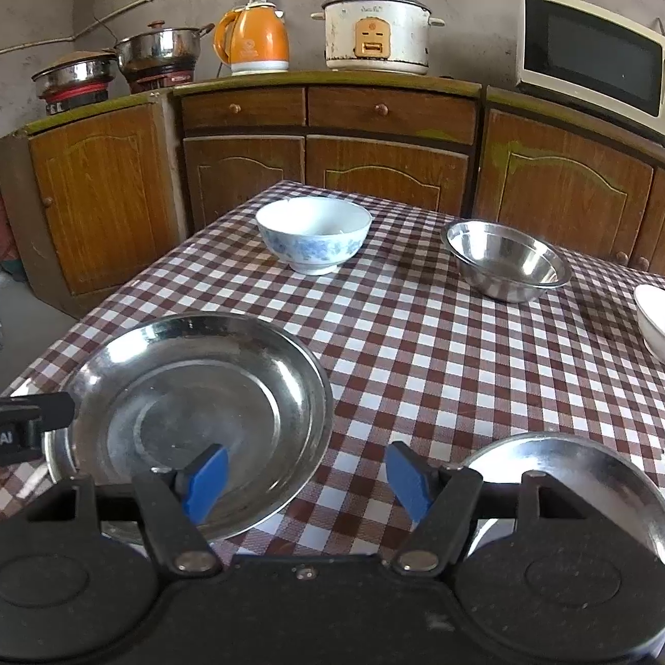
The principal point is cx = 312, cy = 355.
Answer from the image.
- Give the 3D coordinates of the rice cooker relative to the camera origin, in inches, with the axis convention x right, y up, z backward.
= [6.2, 28.7, -24.5]
- Give the orange kettle's coordinates in the camera frame, in inches, with axes x right, y up, z backward.
= [-5.6, 32.9, -28.9]
